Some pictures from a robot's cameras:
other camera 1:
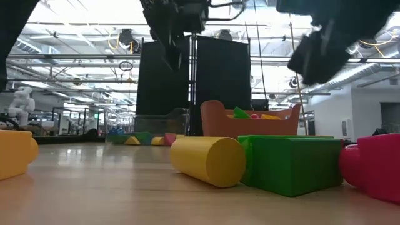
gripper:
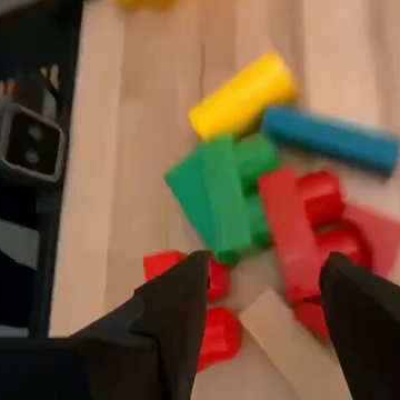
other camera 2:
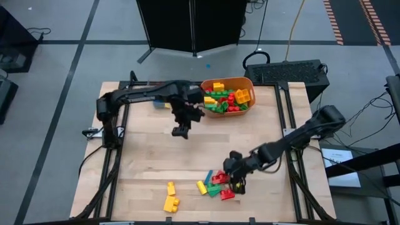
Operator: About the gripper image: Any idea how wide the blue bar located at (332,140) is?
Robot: The blue bar located at (332,140) is roughly 20 mm across.
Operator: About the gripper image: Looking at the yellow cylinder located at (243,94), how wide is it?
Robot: The yellow cylinder located at (243,94) is approximately 29 mm in width.
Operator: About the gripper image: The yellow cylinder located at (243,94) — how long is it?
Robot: The actual length of the yellow cylinder located at (243,94) is close to 61 mm.
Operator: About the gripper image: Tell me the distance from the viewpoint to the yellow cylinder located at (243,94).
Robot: The yellow cylinder located at (243,94) sits 196 mm from the camera.
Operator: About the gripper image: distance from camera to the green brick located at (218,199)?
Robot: The photo places the green brick located at (218,199) at a depth of 183 mm.
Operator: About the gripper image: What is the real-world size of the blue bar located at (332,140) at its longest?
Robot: The physical length of the blue bar located at (332,140) comes to roughly 71 mm.
